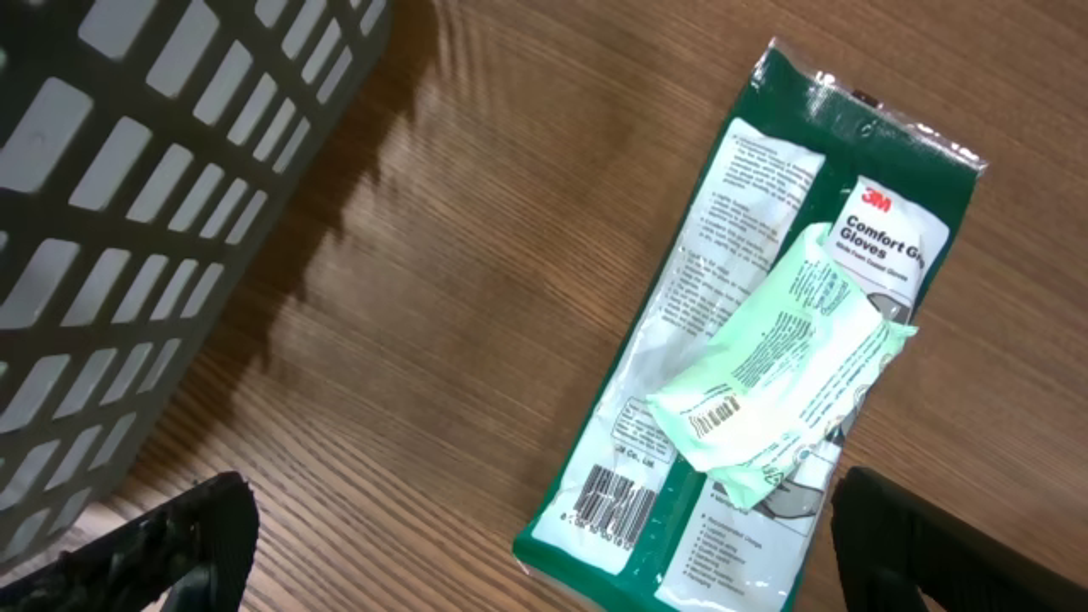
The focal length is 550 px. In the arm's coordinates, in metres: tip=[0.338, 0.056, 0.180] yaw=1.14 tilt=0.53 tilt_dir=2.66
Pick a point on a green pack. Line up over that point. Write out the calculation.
Green pack: pixel (636, 536)
Spot straight below the gripper: (531, 400)
Gap right in the picture ≈ 0.052 m
Gap up in the picture ≈ -0.064 m
Picture right, in the arm's axes = (cos(yaw), sin(yaw)) = (cos(1.14), sin(1.14)) = (0.418, 0.909)
Picture up, in the arm's axes = (-sin(yaw), cos(yaw)) = (-0.909, 0.418)
Move = gap right × picture right + gap up × picture up = 0.052 × (0.418, 0.909) + (-0.064) × (-0.909, 0.418) = (0.080, 0.021) m
Goal = tip + move = (0.338, 0.056) + (0.080, 0.021) = (0.418, 0.077) m
Distance to move = √(0.080² + 0.021²) = 0.083 m
Already lined up (within 0.02 m)? 0.083 ≥ 0.02, so no
